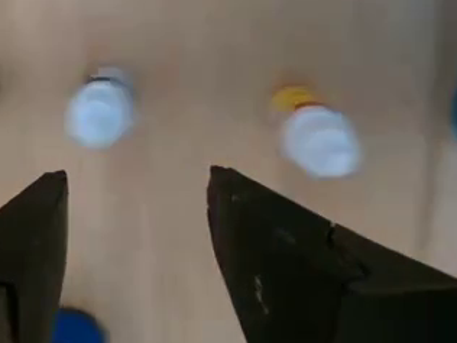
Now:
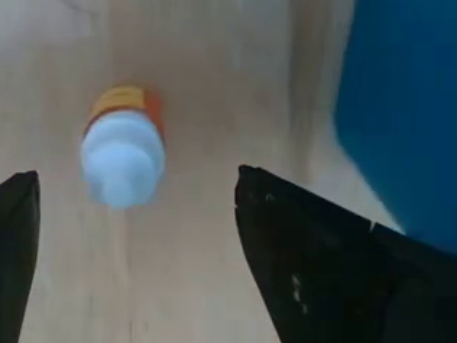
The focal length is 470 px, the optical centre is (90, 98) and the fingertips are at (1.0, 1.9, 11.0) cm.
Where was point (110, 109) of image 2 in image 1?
[300, 104]
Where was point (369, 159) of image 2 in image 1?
out of view
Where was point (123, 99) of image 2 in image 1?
[304, 97]
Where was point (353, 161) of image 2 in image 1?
out of view
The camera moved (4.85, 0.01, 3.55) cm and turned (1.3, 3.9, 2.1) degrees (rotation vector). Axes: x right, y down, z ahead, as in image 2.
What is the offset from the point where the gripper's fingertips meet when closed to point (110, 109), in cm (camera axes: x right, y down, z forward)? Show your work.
In image 1: (300, 104)
Lens distortion: small
Corrected for the turn = (300, 104) rotated by (-1.3, -3.9, -2.1) degrees = (263, 107)
Parallax in x = 263 - 110 = 153 px
Pixels from centre = 263 - 90 = 173 px
Depth = (focal length * move right - pixels from centre * move ahead) / parallax = (470 * 4.85 - 173 * 3.55) / 153 = (2279.5 - 614.15) / 153 = 1665.35 / 153 = 10.9 cm
Right of the camera = (x - centre x) * depth / focal length = (110 - 90) * 10.9 / 470 = 0.5 cm
Down from the camera = (y - centre y) * depth / focal length = (109 - 98) * 10.9 / 470 = 0.3 cm
From the fingertips = (right, down, depth) - fingertips = (0.5, 0.3, 10.9) - (1.0, 1.9, 11.0) = (-0.5, -1.6, -0.1) cm
Would the fingertips close on that exact spot? maybe
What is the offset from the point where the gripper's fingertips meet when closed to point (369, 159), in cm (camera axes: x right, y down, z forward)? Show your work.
In image 1: out of view, so can't triangulate
Depth by eye ~ 10.9 cm
Right of the camera = (x - centre x) * depth / focal length = (369 - 90) * 10.9 / 470 = 6.5 cm
Down from the camera = (y - centre y) * depth / focal length = (159 - 98) * 10.9 / 470 = 1.4 cm
From the fingertips = (right, down, depth) - fingertips = (6.5, 1.4, 10.9) - (1.0, 1.9, 11.0) = (5.5, -0.5, -0.1) cm
Would the fingertips close on that exact spot? no
